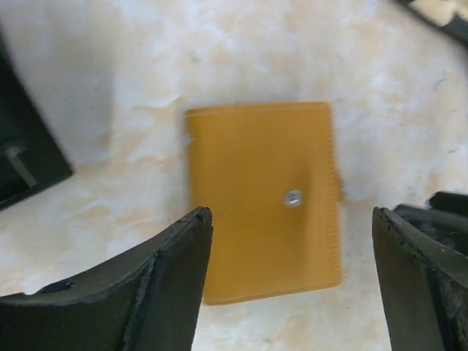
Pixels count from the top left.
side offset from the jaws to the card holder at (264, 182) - left by 1.4 cm
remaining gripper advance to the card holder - 4.3 cm
